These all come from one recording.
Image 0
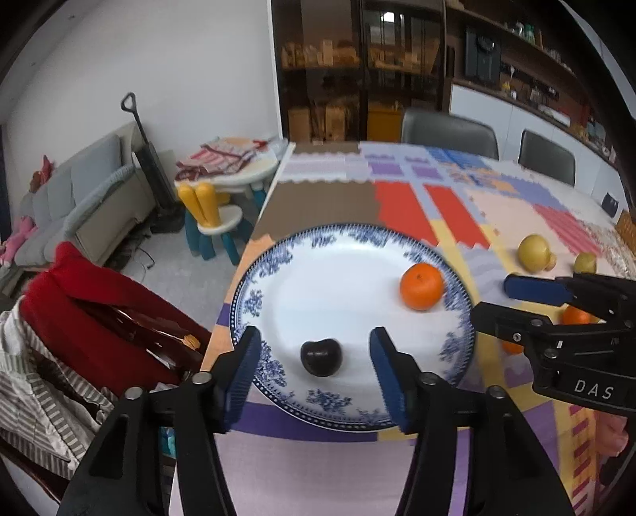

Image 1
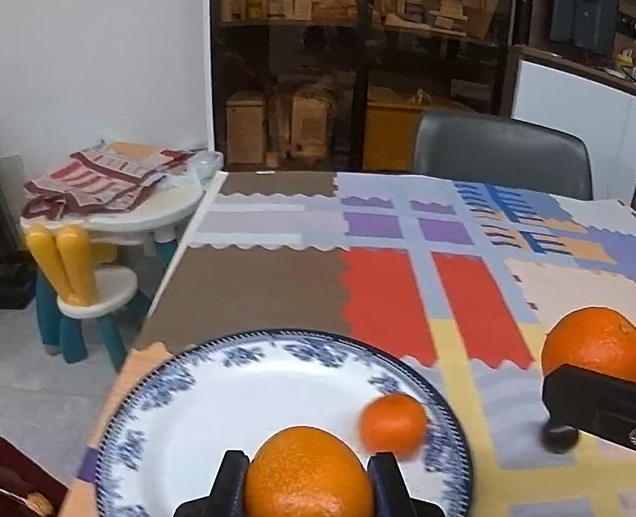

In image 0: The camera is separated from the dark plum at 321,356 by 6.1 inches.
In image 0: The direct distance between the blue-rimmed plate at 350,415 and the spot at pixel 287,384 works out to 1.9 inches.
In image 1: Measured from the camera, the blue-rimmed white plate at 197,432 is 9.9 inches away.
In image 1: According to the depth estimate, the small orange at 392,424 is 9.1 inches from the camera.
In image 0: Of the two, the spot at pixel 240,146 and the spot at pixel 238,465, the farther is the spot at pixel 240,146.
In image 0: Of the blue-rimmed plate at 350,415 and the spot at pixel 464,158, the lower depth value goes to the blue-rimmed plate at 350,415.
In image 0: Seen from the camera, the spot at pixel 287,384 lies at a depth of 6.1 inches.
